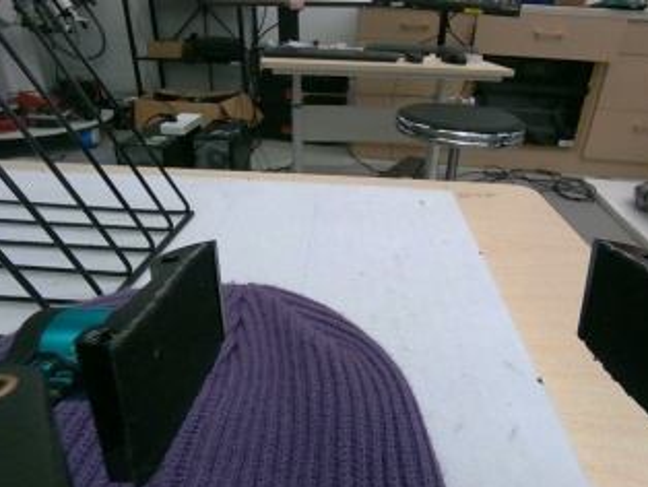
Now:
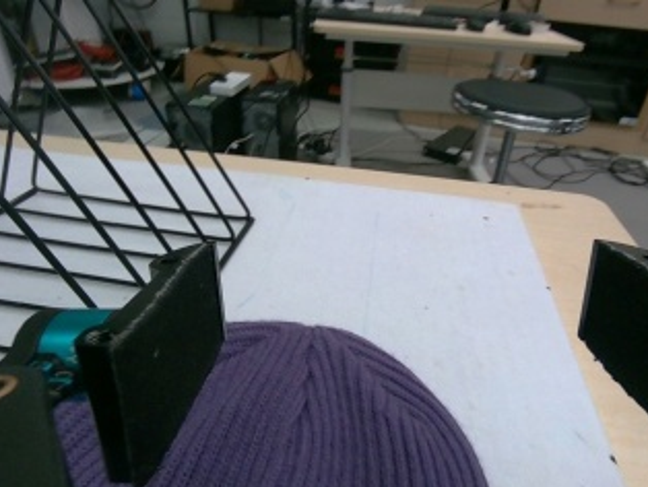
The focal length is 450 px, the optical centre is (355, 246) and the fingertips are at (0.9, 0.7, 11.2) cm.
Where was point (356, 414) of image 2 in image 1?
[285, 348]
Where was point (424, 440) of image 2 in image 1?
[351, 363]
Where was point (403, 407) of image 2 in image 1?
[332, 339]
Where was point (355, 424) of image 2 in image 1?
[284, 355]
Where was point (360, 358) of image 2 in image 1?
[292, 306]
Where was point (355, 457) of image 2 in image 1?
[282, 381]
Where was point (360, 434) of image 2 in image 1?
[287, 362]
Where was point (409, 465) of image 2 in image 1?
[335, 381]
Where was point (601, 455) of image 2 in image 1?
[529, 378]
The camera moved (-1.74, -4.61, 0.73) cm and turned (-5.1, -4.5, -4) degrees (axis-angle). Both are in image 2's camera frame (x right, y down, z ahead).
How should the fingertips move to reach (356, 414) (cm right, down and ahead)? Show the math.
In image 1: (285, 348)
Lens distortion: small
Corrected for the turn = (285, 348) rotated by (5.1, 4.5, 4) degrees = (316, 302)
Shift in y = 302 - 414 = -112 px
Pixels from centre = 302 - 246 = 56 px
Depth = (focal length · move down - pixels from centre · move ahead) / shift = (450 · (-4.61) - 56 · 0.73) / (-112) = (-2074.5 - 40.88) / (-112) = -2115.38 / (-112) = 18.9 cm
Right of the camera = (x - centre x) · depth / focal length = (356 - 355) · 18.9 / 450 = 0.0 cm
Down from the camera = (y - centre y) · depth / focal length = (414 - 246) · 18.9 / 450 = 7.1 cm
Offset = (right, down, depth) - fingertips = (0.0, 7.1, 18.9) - (0.9, 0.7, 11.2) = (-0.9, 6.4, 7.7) cm
Between the fingers? no
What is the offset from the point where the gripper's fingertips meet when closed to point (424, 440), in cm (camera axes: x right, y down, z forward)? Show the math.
In image 1: (351, 363)
Lens distortion: small
Corrected for the turn = (351, 363) rotated by (5.1, 4.5, 4) degrees = (379, 322)
Shift in y = 322 - 440 = -118 px
Pixels from centre = 322 - 246 = 76 px
Depth = (focal length · move down - pixels from centre · move ahead) / shift = (450 · (-4.61) - 76 · 0.73) / (-118) = (-2074.5 - 55.48) / (-118) = -2129.98 / (-118) = 18.1 cm
Right of the camera = (x - centre x) · depth / focal length = (424 - 355) · 18.1 / 450 = 2.8 cm
Down from the camera = (y - centre y) · depth / focal length = (440 - 246) · 18.1 / 450 = 7.8 cm
Offset = (right, down, depth) - fingertips = (2.8, 7.8, 18.1) - (0.9, 0.7, 11.2) = (1.9, 7.1, 6.9) cm
Between the fingers? no
